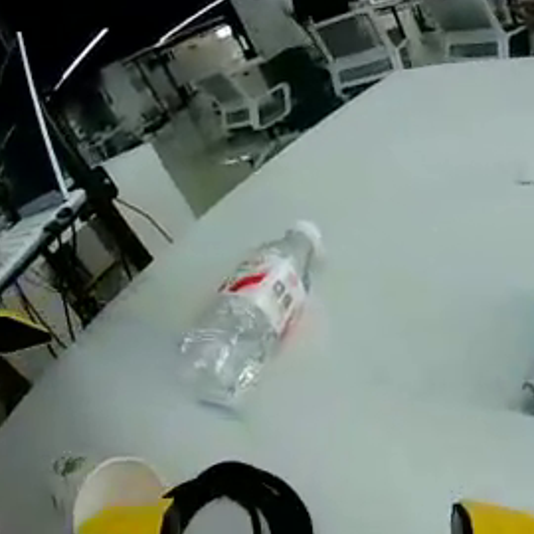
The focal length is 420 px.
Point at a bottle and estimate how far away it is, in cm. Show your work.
Location: (256, 307)
Opposite edges: (221, 286), (285, 332)
Size in pixels = sqrt((285 - 221)^2 + (332 - 286)^2) = 79 px
Physical size ≈ 6.0 cm
Distance from the camera = focal length * physical size / size in pixels = 420 * 6.0 / 79 = 31.9 cm
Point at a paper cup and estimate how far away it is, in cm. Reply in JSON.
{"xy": [89, 485], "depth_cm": 20.7}
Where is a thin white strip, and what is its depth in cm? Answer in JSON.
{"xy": [101, 34], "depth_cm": 383.7}
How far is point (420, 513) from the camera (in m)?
0.190
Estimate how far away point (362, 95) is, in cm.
84.3
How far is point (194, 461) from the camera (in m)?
0.274
